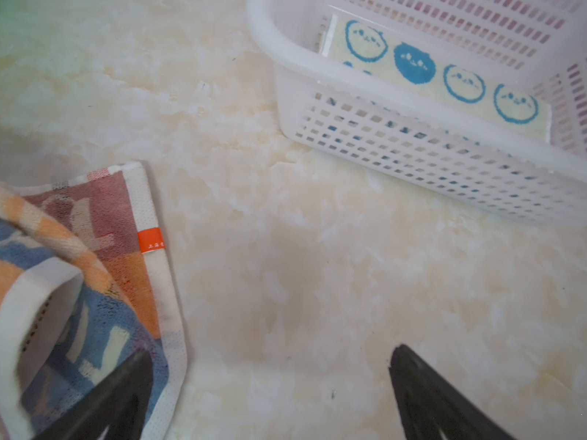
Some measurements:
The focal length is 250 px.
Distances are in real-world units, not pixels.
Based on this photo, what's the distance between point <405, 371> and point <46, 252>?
Approx. 0.173 m.
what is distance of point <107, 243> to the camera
Approx. 0.169 m.
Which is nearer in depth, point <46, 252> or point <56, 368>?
Point <46, 252>.
